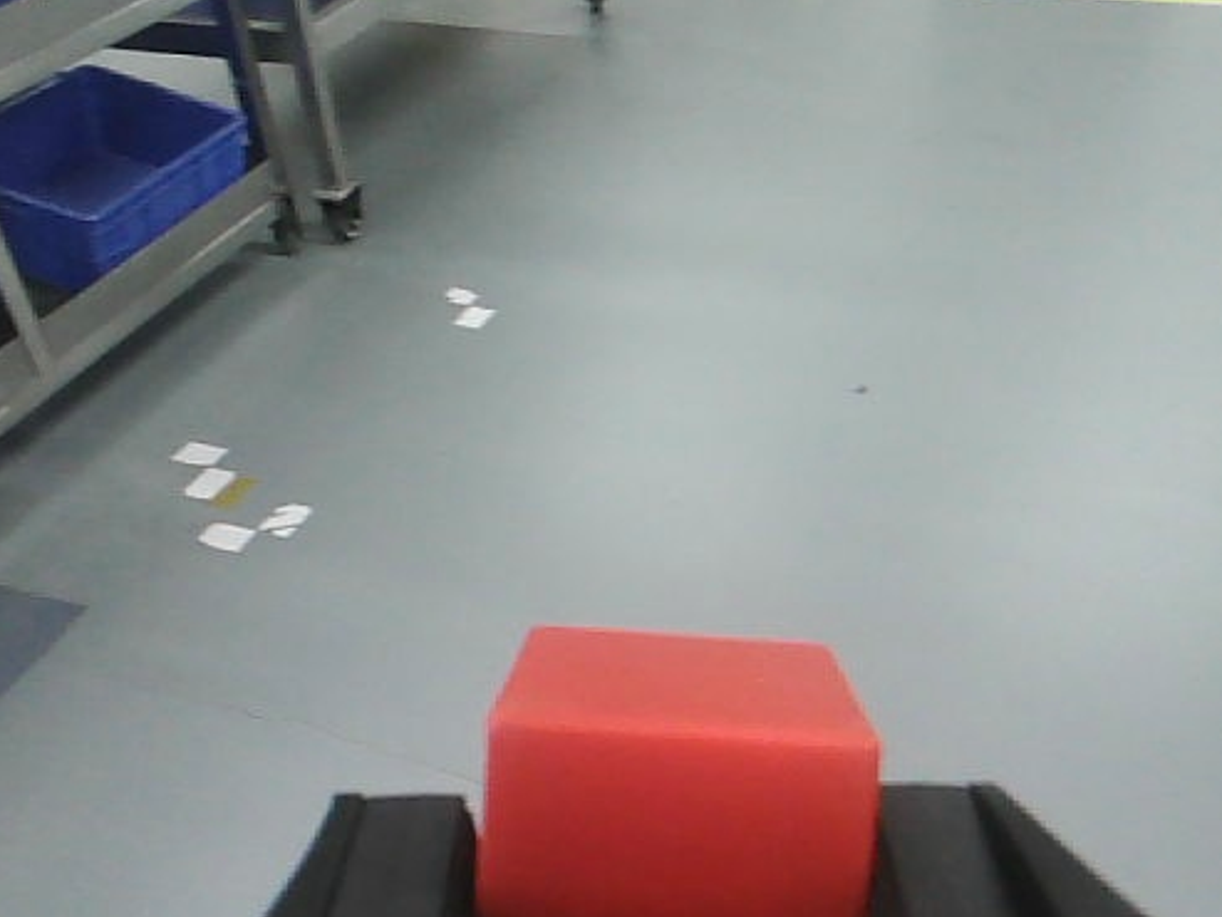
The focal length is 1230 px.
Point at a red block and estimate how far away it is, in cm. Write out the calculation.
Pixel: (682, 883)
Opposite edges: (476, 851), (872, 878)
Span in pixels = sqrt((872 - 476)^2 + (878 - 851)^2) = 397 px
Physical span: about 3.6 cm
Depth = focal length * physical span / span in pixels = 1230 * 3.6 / 397 = 11.2 cm
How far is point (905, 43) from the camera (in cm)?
295.0
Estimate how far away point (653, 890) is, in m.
0.111
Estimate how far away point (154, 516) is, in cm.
170.4
